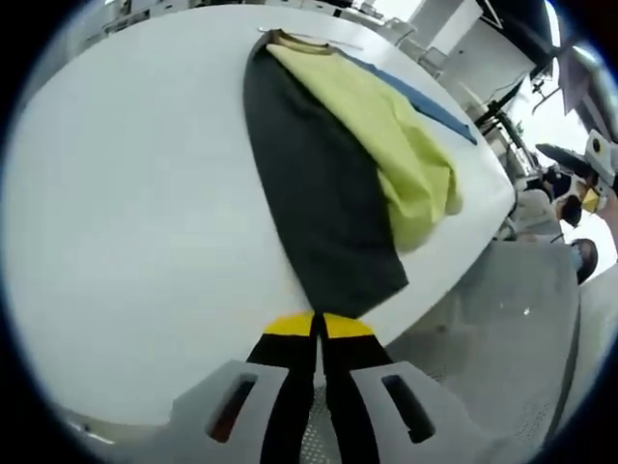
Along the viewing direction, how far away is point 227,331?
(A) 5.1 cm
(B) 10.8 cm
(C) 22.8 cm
B
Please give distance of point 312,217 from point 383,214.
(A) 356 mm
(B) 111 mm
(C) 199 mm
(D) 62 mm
D
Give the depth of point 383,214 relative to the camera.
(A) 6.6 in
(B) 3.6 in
A
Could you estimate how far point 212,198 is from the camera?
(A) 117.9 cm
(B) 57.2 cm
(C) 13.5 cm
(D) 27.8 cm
C
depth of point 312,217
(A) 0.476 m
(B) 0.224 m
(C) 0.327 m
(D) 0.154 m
D
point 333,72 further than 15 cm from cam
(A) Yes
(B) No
A
